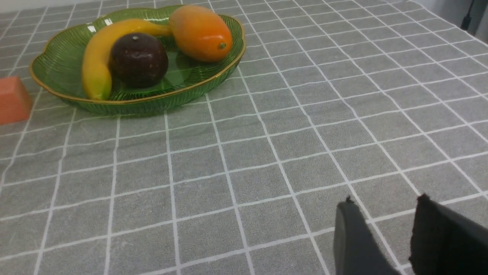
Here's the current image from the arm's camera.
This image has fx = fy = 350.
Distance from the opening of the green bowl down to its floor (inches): 1.6
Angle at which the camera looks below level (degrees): 40
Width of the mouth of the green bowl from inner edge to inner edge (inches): 9.1
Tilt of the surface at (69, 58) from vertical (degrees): 45
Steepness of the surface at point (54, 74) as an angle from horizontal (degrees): 55
